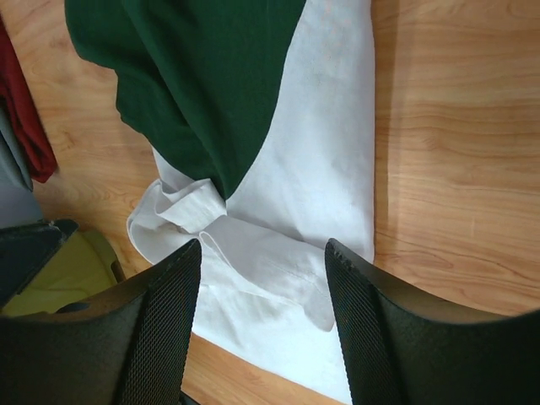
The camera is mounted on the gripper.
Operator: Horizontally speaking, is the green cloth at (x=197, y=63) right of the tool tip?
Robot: No
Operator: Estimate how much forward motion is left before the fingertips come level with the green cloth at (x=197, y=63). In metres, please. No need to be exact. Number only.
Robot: 0.14
